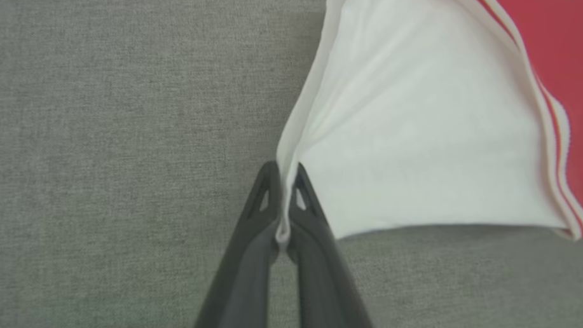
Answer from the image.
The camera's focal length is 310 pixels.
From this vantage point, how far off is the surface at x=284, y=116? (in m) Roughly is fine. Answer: Estimated at 0.16 metres.
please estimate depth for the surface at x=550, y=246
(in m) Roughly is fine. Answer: Its depth is about 0.17 metres.
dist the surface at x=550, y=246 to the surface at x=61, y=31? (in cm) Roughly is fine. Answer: Approximately 29 centimetres.
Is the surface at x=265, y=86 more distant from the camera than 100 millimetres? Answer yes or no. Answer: Yes.
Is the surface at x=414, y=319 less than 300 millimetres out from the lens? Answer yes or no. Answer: Yes.
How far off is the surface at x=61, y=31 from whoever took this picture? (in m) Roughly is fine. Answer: The surface at x=61, y=31 sits about 0.15 metres away.
